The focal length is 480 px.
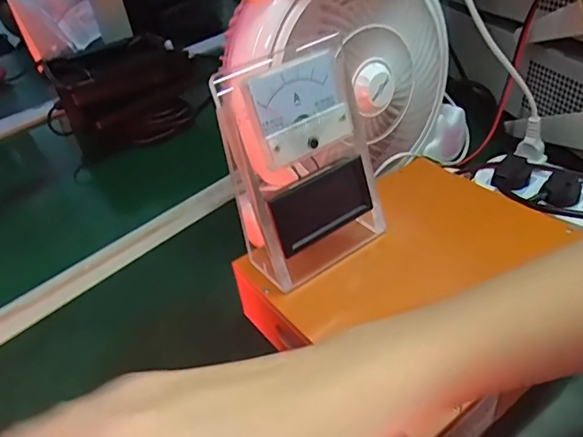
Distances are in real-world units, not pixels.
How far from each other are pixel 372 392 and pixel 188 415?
0.053 metres

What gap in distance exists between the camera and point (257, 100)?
0.911 ft

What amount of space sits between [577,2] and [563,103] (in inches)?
4.12

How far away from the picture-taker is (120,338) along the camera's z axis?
0.381m

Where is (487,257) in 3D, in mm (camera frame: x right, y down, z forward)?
(170, 34, 420)

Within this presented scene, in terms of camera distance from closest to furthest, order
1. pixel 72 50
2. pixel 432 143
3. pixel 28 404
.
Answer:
pixel 28 404, pixel 432 143, pixel 72 50

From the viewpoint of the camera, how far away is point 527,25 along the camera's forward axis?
0.491m

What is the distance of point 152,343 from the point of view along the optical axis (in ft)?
1.238

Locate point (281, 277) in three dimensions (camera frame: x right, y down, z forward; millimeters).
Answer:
(-7, 39, 320)

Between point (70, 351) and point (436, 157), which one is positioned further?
point (436, 157)

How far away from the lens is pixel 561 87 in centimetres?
49.3

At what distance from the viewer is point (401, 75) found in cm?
41.7

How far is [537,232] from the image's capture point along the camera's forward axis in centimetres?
38.1

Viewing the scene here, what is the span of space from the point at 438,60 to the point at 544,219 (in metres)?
0.174

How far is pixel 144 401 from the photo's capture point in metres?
0.139

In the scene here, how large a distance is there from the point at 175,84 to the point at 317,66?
15.59 inches

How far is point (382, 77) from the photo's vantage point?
0.391 meters

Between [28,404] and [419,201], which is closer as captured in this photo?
[28,404]

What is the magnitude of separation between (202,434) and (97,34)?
0.888 m

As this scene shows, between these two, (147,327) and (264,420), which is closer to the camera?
(264,420)

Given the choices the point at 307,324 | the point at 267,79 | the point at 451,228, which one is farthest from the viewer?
the point at 451,228

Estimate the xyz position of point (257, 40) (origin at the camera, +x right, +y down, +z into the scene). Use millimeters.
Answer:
(-26, -133, 361)
